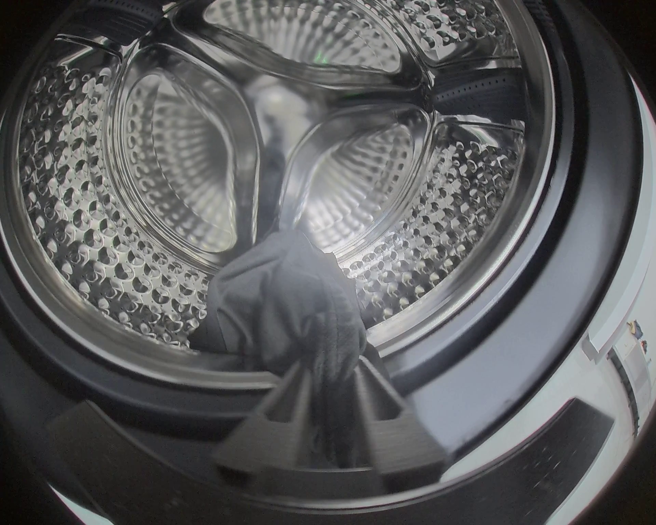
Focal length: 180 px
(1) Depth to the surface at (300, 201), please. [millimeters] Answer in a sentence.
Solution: The estimated depth of the surface at (300, 201) from the camera is 248 mm.
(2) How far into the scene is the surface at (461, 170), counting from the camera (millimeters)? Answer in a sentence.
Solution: The camera is separated from the surface at (461, 170) by 211 mm.
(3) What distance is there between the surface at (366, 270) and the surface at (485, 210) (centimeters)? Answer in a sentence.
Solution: The 3D distance between the surface at (366, 270) and the surface at (485, 210) comes to 20.6 cm.
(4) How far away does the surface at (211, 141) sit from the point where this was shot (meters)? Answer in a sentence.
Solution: From the viewpoint of this photo, the surface at (211, 141) is 0.168 m away.
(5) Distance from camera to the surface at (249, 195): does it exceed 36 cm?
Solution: no
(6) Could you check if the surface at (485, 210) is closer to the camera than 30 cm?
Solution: yes
